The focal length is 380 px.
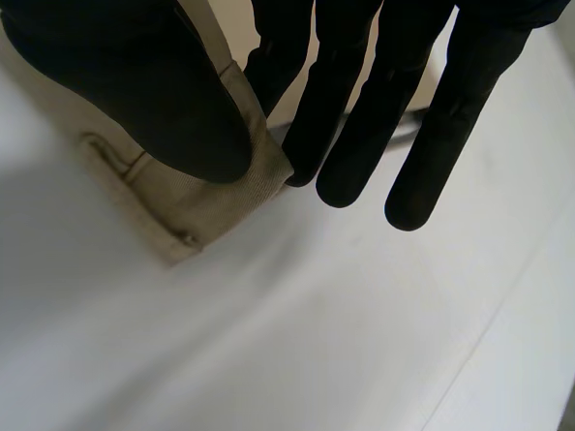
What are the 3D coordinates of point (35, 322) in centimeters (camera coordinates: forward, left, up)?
(15.9, 10.6, -4.5)

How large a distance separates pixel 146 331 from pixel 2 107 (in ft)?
0.394

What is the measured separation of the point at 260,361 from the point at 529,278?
0.986 feet

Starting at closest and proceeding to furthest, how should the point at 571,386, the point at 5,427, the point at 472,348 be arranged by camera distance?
1. the point at 5,427
2. the point at 472,348
3. the point at 571,386

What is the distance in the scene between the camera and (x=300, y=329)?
0.223 metres

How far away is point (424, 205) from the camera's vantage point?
121mm

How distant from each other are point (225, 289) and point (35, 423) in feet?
0.317

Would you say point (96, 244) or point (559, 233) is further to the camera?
point (559, 233)

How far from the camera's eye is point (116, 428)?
0.167 meters

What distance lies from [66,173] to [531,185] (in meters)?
0.443

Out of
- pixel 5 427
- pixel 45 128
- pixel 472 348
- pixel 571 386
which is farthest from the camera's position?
pixel 571 386

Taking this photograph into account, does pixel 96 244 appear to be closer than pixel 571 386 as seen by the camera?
Yes

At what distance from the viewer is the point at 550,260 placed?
15.88 inches

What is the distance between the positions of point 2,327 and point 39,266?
2.7 centimetres

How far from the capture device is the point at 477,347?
1.002 feet

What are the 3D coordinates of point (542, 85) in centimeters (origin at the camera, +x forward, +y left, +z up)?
(50.0, -33.9, 17.3)

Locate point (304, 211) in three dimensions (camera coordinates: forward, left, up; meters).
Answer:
(0.242, -0.011, 0.002)

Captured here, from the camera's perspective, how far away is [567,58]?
0.585 meters

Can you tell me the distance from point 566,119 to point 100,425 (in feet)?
2.072

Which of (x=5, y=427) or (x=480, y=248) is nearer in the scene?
(x=5, y=427)

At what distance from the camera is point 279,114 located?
247 millimetres

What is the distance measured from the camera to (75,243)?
6.82 inches

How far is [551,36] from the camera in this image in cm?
56.7
